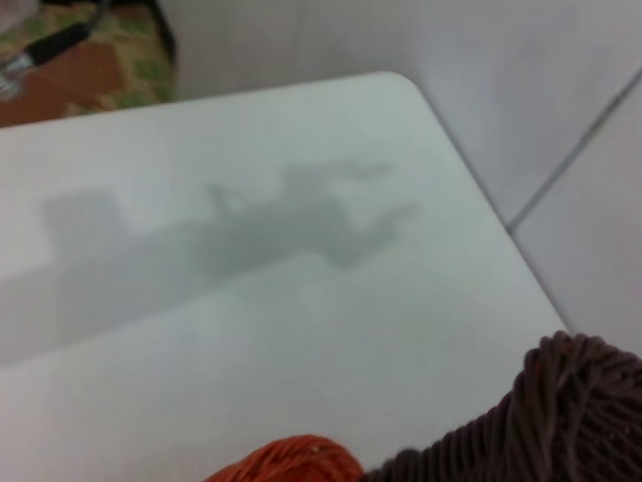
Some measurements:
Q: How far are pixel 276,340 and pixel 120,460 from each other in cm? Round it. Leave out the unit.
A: 12
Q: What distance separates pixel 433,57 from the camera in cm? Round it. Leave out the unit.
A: 63
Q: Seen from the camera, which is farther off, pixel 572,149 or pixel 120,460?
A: pixel 572,149
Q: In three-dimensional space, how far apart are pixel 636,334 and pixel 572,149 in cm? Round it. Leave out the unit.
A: 14
